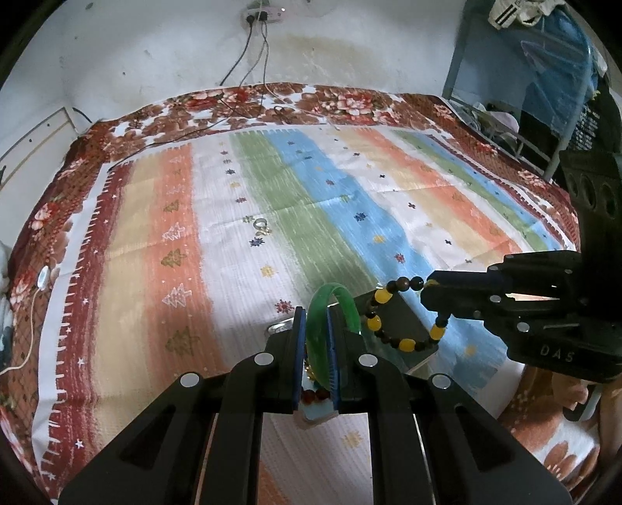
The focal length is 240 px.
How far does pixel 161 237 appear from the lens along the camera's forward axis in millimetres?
340

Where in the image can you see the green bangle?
(341, 297)

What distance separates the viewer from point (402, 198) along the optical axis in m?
0.493

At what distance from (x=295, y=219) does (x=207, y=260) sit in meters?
0.164

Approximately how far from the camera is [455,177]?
0.637 metres

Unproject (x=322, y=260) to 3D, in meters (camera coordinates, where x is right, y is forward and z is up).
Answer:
(0.011, 0.352, -0.005)

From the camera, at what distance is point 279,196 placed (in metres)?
0.447

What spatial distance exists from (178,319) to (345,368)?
0.823 ft

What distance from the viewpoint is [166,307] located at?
0.259 m

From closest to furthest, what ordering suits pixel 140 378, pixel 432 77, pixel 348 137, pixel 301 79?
pixel 140 378 < pixel 348 137 < pixel 301 79 < pixel 432 77

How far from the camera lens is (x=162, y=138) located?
60.1cm

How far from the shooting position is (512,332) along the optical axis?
82 mm

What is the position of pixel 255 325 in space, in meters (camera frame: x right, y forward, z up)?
(-0.070, 0.267, -0.081)

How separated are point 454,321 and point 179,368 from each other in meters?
0.362

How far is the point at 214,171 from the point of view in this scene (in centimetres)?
48.7

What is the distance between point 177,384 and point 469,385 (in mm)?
329

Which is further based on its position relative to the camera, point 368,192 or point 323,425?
point 368,192

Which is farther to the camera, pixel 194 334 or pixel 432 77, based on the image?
pixel 432 77
